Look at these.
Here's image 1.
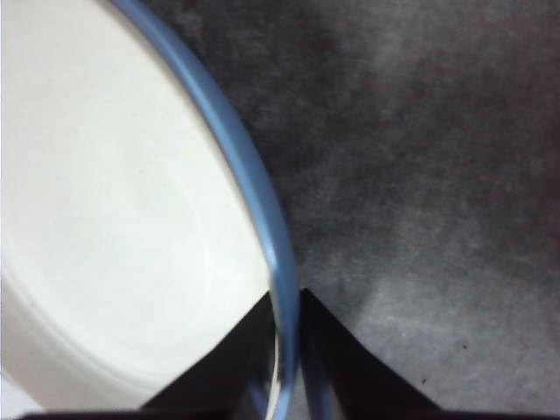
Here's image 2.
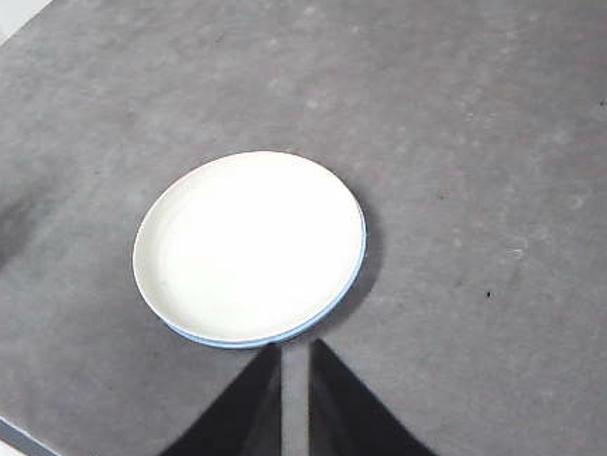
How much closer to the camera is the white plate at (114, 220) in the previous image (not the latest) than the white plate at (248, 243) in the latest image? 0.417 m.
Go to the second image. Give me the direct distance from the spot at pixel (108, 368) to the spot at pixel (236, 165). Roughly 0.222 m.
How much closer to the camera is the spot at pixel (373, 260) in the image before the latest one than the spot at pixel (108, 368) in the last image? 0.413 m.
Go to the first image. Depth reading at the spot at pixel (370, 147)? Roughly 0.112 m.
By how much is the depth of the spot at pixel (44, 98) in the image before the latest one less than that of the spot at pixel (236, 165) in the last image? 0.481 m.
